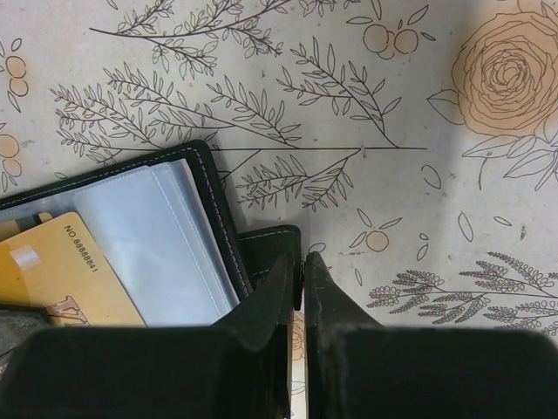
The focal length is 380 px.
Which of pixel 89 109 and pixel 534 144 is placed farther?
pixel 89 109

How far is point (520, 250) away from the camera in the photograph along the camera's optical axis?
0.466 feet

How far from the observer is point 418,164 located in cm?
14.1

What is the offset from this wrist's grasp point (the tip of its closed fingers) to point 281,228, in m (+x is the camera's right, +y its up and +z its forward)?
(-0.007, 0.012, 0.012)

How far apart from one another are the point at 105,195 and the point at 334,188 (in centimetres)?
9.9

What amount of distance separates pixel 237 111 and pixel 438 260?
3.97 inches

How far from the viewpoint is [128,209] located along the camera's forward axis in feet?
0.547

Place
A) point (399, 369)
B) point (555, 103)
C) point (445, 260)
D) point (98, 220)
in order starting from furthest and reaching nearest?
point (98, 220), point (445, 260), point (555, 103), point (399, 369)

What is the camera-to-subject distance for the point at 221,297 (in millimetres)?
169

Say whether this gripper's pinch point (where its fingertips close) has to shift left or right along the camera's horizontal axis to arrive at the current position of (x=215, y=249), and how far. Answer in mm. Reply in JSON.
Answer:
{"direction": "left", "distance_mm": 35}

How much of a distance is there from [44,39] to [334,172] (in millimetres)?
131

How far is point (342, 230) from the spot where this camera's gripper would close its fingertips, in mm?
22

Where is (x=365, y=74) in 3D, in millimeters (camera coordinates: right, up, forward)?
(32, 49, 136)

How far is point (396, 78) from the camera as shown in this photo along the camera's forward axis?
13.4 centimetres

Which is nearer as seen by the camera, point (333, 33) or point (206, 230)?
point (333, 33)

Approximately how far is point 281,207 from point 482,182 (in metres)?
0.079

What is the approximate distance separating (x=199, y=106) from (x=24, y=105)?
0.267 feet

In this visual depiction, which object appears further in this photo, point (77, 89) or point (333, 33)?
point (77, 89)

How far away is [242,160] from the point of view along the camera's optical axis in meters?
0.156

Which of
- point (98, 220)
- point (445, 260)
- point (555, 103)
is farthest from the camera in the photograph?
point (98, 220)

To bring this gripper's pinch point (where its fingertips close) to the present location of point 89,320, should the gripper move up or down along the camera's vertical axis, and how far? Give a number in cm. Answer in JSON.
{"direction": "down", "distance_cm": 3.4}

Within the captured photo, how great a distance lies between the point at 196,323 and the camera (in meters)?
0.179

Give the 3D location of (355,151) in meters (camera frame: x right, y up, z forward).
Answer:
(0.030, 0.022, 0.145)

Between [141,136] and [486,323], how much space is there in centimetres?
16.7

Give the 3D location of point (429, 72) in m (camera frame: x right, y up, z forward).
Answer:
(0.053, 0.049, 0.131)

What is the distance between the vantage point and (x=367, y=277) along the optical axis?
0.160 meters

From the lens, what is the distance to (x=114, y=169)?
0.168 m
